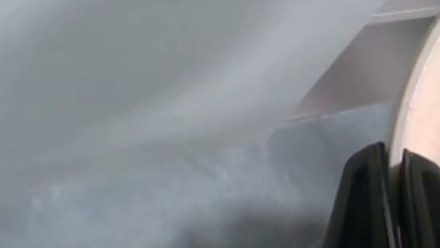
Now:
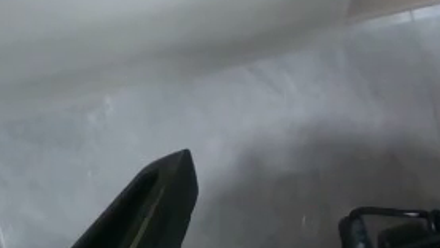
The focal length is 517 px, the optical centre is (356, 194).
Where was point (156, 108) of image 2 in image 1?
[100, 193]
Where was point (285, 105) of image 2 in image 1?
[217, 189]
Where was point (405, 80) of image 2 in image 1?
[317, 166]
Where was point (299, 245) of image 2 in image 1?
out of view
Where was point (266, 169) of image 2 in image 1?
[200, 244]
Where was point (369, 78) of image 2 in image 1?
[287, 165]
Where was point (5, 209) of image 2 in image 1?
out of view
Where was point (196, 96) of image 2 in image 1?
[137, 181]
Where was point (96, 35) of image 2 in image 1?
[109, 134]
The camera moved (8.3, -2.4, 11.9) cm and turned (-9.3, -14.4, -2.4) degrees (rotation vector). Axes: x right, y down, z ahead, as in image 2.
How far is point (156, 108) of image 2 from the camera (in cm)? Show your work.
In image 1: (100, 193)
Lens distortion: small
Without the rotation = (100, 193) rotated by (9.3, 14.4, 2.4) degrees = (246, 104)
Shift in x = 246 − 156 = 90 px
Pixels from centre = 246 − 356 = -110 px
Depth = (focal length × move right − pixels from centre × move ahead) / shift = (517 × 8.3 − (-110) × 11.9) / 90 = (4291.1 − (-1309)) / 90 = 5600.1 / 90 = 62.2 cm
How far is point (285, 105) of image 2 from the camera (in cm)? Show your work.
In image 1: (217, 189)
Lens distortion: small
Without the rotation = (217, 189) rotated by (9.3, 14.4, 2.4) degrees = (351, 102)
Shift in x = 351 − 285 = 66 px
Pixels from centre = 351 − 356 = -5 px
Depth = (focal length × move right − pixels from centre × move ahead) / shift = (517 × 8.3 − (-5) × 11.9) / 66 = (4291.1 − (-59.5)) / 66 = 4350.6 / 66 = 65.9 cm
